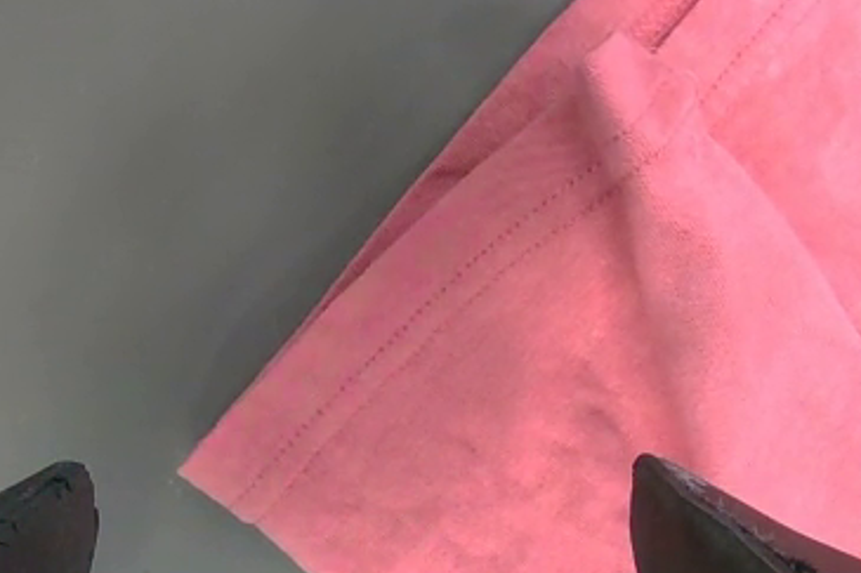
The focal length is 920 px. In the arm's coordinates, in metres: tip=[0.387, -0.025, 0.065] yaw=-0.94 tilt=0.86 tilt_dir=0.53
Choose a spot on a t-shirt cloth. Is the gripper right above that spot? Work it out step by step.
T-shirt cloth: at (756, 232)
Where the gripper would land: (337, 454)
Gap right in the image ≈ 0.074 m
Gap up in the image ≈ 0.042 m
Image right, in the arm's axes = (cos(yaw), sin(yaw)) = (cos(-0.94), sin(-0.94)) = (0.590, -0.808)
Image up, in the arm's axes = (-sin(yaw), cos(yaw)) = (0.808, 0.590)
Move = gap right × image right + gap up × image up = 0.074 × (0.590, -0.808) + 0.042 × (0.808, 0.590) = (0.078, -0.035) m
New position = tip + move = (0.387, -0.025) + (0.078, -0.035) = (0.465, -0.060) m
Length of the move = √(0.078² + (-0.035)²) = 0.085 m
Lined up (within 0.02 m)? 0.085 ≥ 0.02, so no
